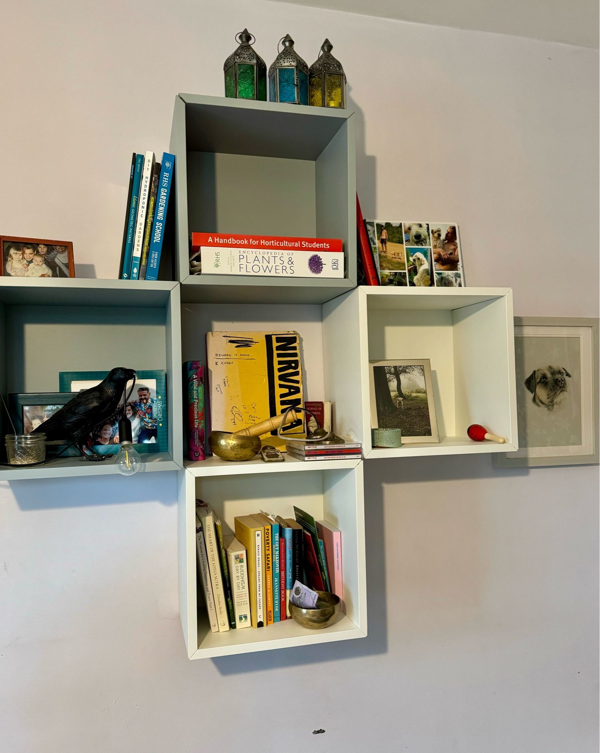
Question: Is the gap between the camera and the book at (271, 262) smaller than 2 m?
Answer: yes

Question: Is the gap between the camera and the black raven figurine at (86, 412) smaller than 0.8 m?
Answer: no

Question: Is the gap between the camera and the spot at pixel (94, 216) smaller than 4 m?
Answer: yes

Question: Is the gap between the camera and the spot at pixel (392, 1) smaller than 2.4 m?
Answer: yes

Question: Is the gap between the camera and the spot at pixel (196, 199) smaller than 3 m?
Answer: yes

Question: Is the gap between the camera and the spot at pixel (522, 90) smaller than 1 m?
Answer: no

